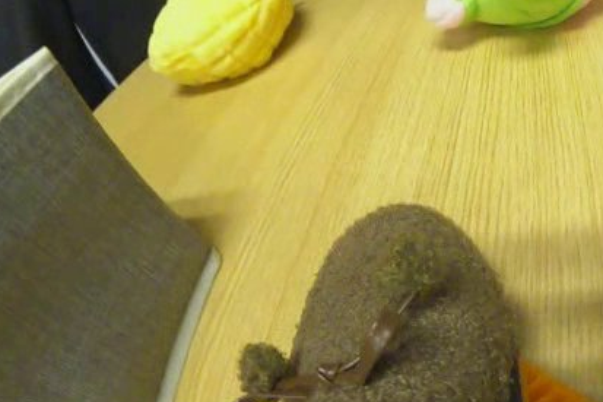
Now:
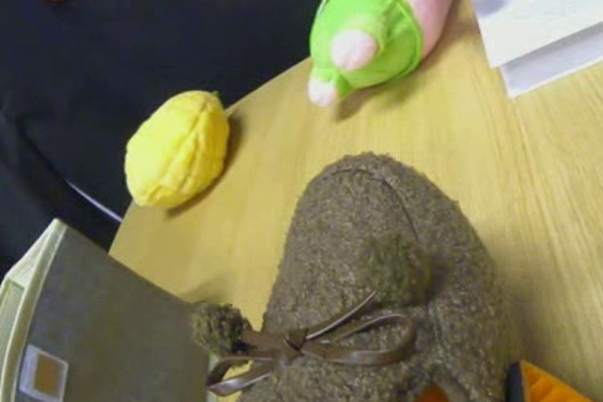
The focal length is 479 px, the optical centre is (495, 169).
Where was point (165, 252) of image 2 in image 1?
[163, 135]
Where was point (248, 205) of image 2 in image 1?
[293, 113]
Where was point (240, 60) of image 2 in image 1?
out of view
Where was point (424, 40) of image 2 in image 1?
out of view
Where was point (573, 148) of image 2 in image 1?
out of view
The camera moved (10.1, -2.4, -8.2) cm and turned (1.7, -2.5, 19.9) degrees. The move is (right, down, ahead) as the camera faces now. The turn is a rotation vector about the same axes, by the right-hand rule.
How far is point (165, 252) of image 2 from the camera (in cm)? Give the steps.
In image 1: (163, 135)
Lens distortion: too large to triangulate
Depth ≈ 47.5 cm
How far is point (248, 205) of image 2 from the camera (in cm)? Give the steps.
In image 1: (293, 113)
Lens distortion: too large to triangulate
Depth ≈ 44.4 cm
